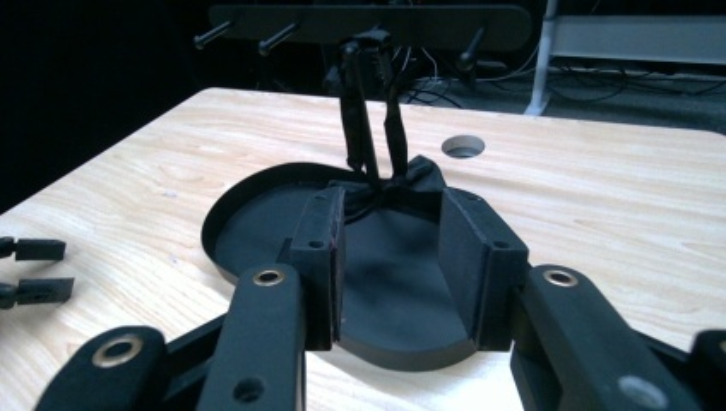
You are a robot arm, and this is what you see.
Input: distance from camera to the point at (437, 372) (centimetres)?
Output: 24.9 cm
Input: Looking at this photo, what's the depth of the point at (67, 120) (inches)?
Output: 41.2 in
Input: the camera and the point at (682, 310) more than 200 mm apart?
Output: yes
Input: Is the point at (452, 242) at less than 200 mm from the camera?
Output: yes
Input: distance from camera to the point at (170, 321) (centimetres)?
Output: 32.1 cm
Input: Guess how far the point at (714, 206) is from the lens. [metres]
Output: 0.310 m
